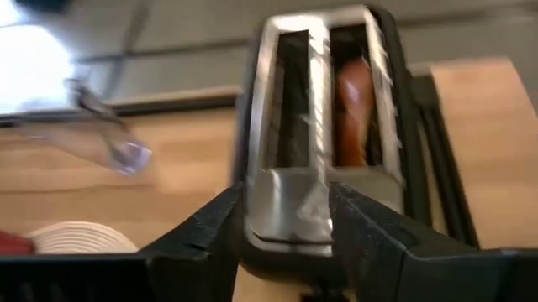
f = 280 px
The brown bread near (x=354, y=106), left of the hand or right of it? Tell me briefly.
Right, that's it.
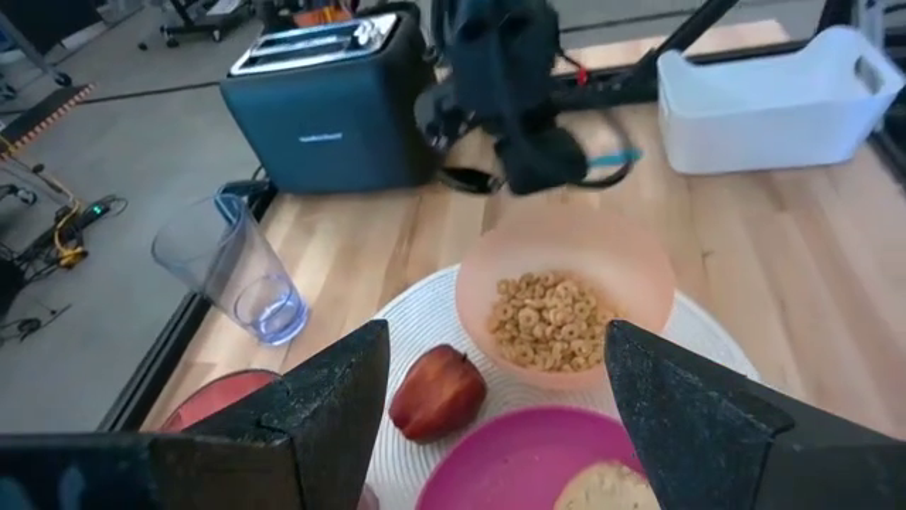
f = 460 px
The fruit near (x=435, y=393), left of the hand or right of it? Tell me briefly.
Left, that's it.
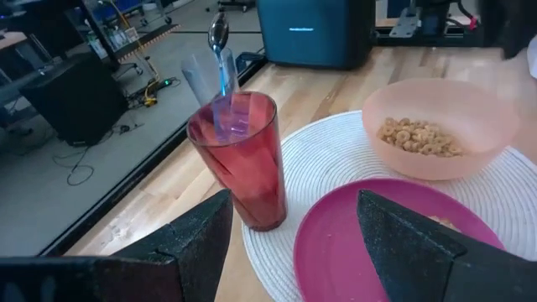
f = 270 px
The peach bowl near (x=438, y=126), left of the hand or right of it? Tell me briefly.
Right, that's it.
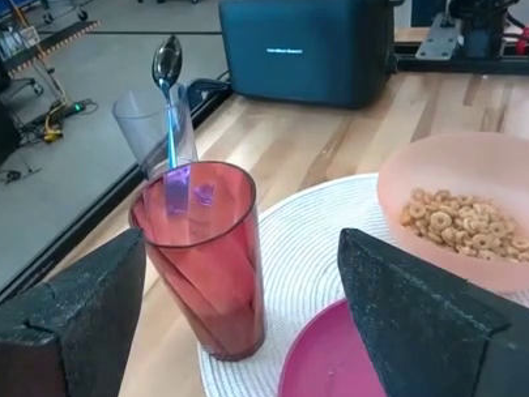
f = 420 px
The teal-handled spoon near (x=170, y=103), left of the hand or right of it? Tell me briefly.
Left, that's it.
